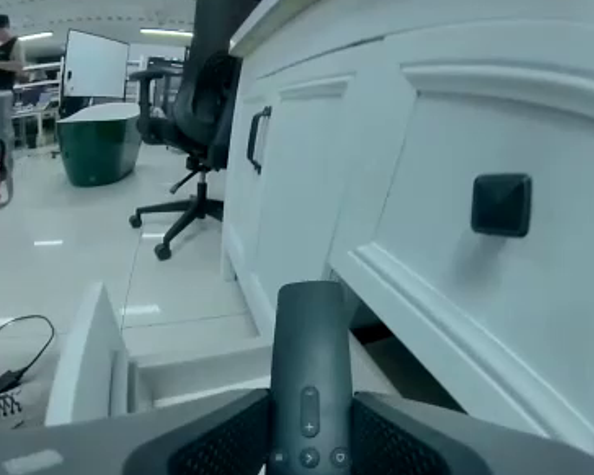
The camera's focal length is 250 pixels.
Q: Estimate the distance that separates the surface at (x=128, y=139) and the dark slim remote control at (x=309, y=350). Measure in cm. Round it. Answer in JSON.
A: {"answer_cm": 247}
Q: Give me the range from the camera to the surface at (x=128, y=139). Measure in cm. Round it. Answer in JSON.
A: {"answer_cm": 187}
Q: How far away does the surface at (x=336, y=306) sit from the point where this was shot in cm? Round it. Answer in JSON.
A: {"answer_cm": 12}
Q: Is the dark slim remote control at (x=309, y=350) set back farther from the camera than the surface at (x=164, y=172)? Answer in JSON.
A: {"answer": false}
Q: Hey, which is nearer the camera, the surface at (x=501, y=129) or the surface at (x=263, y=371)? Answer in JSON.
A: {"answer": "surface at (x=501, y=129)"}
